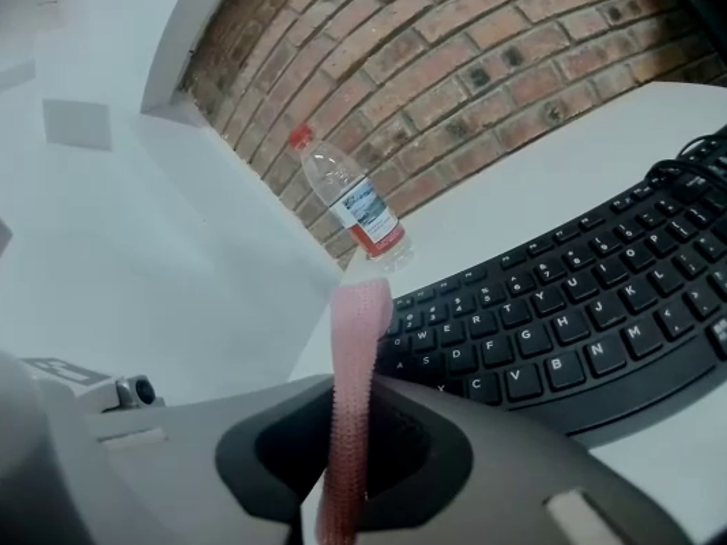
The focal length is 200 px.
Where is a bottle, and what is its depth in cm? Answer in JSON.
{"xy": [334, 173], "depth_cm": 23.1}
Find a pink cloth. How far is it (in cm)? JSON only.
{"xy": [353, 378], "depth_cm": 8.4}
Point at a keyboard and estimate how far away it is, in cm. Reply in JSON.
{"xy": [519, 346], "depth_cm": 8.2}
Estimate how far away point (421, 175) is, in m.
0.378
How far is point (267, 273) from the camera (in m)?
0.444
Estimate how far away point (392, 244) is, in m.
0.263
